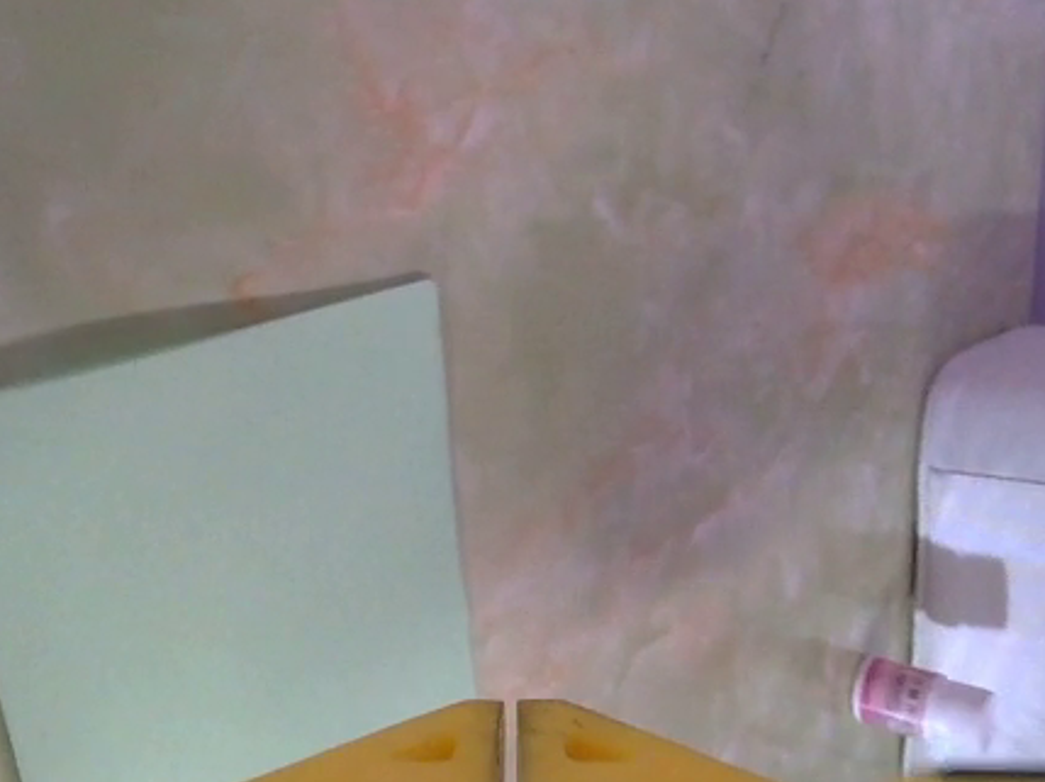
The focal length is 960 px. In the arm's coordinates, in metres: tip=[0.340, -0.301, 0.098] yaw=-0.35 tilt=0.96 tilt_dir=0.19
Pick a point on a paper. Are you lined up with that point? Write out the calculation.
Paper: pixel (203, 532)
Where the gripper would land if lowered vertically: (100, 548)
Error right in the image ≈ 0.018 m
Error up in the image ≈ 0.000 m
Image right, in the arm's axes = (cos(yaw), sin(yaw)) = (cos(-0.35), sin(-0.35)) = (0.939, -0.343)
Image up, in the arm's axes = (-sin(yaw), cos(yaw)) = (0.343, 0.939)
Move = error right × image right + error up × image up = 0.018 × (0.939, -0.343) + 0.000 × (0.343, 0.939) = (0.017, -0.006) m
Target = tip + move = (0.340, -0.301) + (0.017, -0.006) = (0.357, -0.307) m
Length of the move = √(0.017² + (-0.006)²) = 0.018 m
Lined up (within 0.02 m)? 0.018 < 0.02, so yes
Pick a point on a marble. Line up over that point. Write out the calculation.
Marble: pixel (675, 76)
Where the gripper would land if lowered vertically: (100, 548)
Error right in the image ≈ 0.162 m
Error up in the image ≈ 0.103 m
Image right, in the arm's axes = (cos(yaw), sin(yaw)) = (cos(-0.35), sin(-0.35)) = (0.939, -0.343)
Image up, in the arm's axes = (-sin(yaw), cos(yaw)) = (0.343, 0.939)
Move = error right × image right + error up × image up = 0.162 × (0.939, -0.343) + 0.103 × (0.343, 0.939) = (0.187, 0.041) m
Target = tip + move = (0.340, -0.301) + (0.187, 0.041) = (0.527, -0.260) m
Length of the move = √(0.187² + 0.041²) = 0.191 m
Lined up before the move (within 0.02 m)? 0.191 ≥ 0.02, so no
